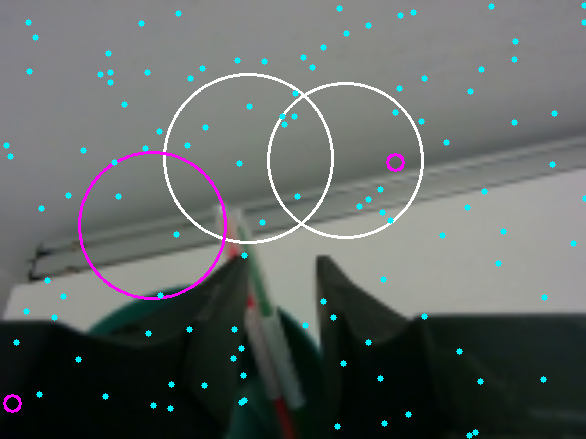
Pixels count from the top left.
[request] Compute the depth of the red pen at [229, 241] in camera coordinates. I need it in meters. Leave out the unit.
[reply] 0.166
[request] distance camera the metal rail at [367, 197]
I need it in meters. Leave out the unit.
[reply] 0.356
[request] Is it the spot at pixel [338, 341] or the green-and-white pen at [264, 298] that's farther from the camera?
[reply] green-and-white pen at [264, 298]
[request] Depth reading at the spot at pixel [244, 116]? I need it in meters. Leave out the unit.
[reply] 0.316
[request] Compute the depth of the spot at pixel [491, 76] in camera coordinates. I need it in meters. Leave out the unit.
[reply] 0.327
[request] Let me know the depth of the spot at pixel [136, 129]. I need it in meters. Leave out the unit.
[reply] 0.308
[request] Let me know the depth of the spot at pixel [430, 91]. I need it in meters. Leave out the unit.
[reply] 0.328
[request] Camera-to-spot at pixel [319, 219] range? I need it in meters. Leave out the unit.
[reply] 0.337
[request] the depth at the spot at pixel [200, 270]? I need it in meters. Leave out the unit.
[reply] 0.304
